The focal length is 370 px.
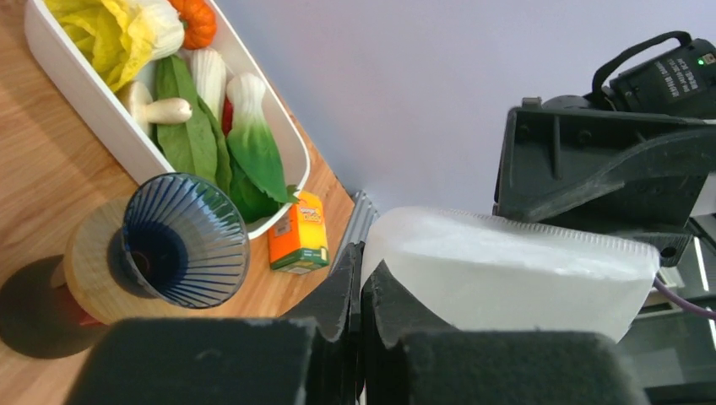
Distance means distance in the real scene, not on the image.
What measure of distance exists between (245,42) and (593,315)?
841 mm

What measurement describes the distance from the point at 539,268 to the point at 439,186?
2.552 feet

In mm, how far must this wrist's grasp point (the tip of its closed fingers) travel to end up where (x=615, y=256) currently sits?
106

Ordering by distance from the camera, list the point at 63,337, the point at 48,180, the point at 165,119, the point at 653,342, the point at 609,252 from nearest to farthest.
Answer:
the point at 609,252, the point at 63,337, the point at 48,180, the point at 165,119, the point at 653,342

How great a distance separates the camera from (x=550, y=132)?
189mm

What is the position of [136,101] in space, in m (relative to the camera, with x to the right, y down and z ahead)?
(-0.253, -0.116, 0.401)

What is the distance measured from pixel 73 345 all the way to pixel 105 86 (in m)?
0.241

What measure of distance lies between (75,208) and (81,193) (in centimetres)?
1.9

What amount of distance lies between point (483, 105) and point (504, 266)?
0.708 metres

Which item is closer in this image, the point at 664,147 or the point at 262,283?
the point at 664,147

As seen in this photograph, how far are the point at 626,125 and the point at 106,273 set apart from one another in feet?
1.064

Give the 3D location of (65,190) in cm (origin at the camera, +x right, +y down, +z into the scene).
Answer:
(-30.3, -1.6, 36.6)

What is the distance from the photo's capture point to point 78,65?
1.121 feet

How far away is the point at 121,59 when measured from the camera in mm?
368

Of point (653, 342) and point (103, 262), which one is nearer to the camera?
point (103, 262)

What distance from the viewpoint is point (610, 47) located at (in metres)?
0.679

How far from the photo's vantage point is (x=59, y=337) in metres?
0.291

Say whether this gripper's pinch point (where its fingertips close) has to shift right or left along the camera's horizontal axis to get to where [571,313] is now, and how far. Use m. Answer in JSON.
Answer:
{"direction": "right", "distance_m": 0.090}

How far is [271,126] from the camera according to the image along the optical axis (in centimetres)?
61.7

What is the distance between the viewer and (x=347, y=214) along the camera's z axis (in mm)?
856

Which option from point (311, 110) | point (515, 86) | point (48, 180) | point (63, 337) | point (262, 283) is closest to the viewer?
point (63, 337)

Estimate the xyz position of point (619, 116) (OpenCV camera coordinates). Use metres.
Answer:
(0.131, -0.046, 0.185)

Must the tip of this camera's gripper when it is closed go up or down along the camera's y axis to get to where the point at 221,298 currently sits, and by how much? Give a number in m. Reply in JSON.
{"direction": "down", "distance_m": 0.047}

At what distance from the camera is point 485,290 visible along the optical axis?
153mm

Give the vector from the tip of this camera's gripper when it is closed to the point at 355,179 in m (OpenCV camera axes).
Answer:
(-0.021, -0.087, 0.797)

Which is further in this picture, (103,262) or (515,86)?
(515,86)

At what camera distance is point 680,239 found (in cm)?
18.9
